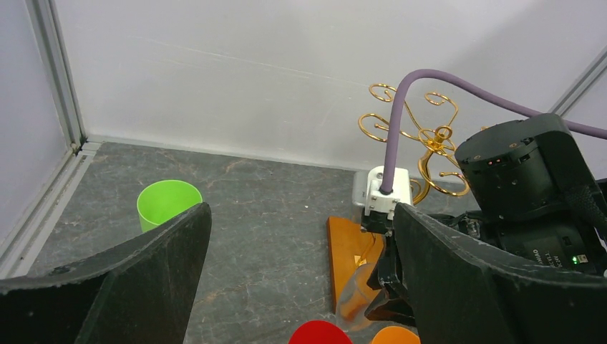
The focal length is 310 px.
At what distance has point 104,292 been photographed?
6.9 centimetres

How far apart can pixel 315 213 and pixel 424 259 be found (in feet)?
1.970

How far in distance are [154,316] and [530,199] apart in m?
0.221

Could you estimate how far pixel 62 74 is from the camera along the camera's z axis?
606mm

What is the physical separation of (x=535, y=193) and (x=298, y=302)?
17.01 inches

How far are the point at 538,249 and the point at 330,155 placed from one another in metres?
0.669

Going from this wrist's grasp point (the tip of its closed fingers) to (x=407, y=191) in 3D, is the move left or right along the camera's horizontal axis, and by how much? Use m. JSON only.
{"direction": "right", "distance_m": 0.080}

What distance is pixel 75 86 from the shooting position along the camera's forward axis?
64.0 centimetres

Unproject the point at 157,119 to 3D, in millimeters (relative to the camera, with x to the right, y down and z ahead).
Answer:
(-353, -126, 718)

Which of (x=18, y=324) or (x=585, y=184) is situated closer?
(x=18, y=324)

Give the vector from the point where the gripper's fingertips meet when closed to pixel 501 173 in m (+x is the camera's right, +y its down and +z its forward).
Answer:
(0.127, -0.018, 0.050)

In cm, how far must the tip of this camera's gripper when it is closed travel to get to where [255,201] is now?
54.9

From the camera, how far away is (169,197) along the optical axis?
461mm

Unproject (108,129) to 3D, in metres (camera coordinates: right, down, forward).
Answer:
(-0.467, -0.102, 0.717)

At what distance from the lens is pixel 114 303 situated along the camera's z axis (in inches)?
2.86

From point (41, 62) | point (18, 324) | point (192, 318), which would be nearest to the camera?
point (18, 324)

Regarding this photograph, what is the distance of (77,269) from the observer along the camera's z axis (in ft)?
0.248

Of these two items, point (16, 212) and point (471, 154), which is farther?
point (16, 212)

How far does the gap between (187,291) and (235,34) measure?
0.604 metres

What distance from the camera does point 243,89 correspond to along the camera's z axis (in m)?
0.699

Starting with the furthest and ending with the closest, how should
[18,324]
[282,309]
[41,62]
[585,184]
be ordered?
1. [41,62]
2. [282,309]
3. [585,184]
4. [18,324]

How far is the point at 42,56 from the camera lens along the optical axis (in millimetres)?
566

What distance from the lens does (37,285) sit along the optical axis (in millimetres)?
56

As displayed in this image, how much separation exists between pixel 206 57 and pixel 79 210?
0.378 meters

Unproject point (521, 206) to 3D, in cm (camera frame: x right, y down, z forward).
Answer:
(14.2, 2.2, 20.4)

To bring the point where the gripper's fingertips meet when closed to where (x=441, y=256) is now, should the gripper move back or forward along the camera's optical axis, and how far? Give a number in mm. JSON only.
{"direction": "back", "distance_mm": 52}
